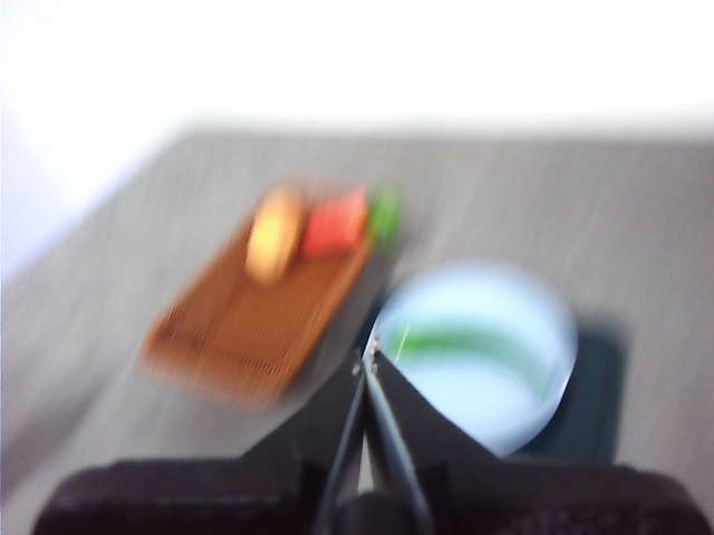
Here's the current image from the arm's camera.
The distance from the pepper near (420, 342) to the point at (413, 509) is 46.3 cm.
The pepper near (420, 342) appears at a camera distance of 53.3 cm.
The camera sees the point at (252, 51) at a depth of 88.3 cm.
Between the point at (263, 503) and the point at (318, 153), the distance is 83.7 cm.
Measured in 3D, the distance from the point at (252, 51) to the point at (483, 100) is 41.0 cm.
